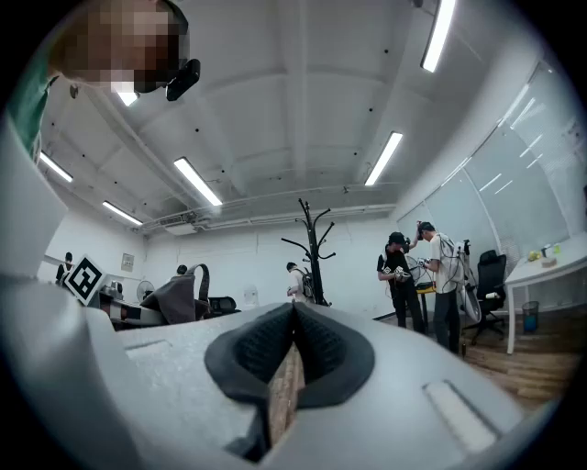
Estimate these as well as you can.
Work out how far the spot at pixel (297, 263) is from the camera's viewpoint. (Unit: m) Reply in plain English.
=> The spot at pixel (297, 263) lies at roughly 3.48 meters from the camera.
If I'm looking through this camera, how far away is the spot at pixel (247, 128) (m)? Reply in plain English.
=> In camera coordinates, the spot at pixel (247, 128) has a depth of 2.20 meters.
Is the spot at pixel (400, 134) out past 3 meters from the camera? Answer yes or no.
=> no
Is the spot at pixel (224, 197) more than 2 meters from where the picture was taken? Answer yes or no.
=> yes
I want to know how far the spot at pixel (176, 195) is from the camera. (Unit: m) Reply in plain English.
=> The scene depth at the spot at pixel (176, 195) is 2.91 meters.
Depth estimate for the spot at pixel (203, 227), please. (Unit: m) Reply in plain English.
=> The distance from the camera to the spot at pixel (203, 227) comes out to 3.51 meters.
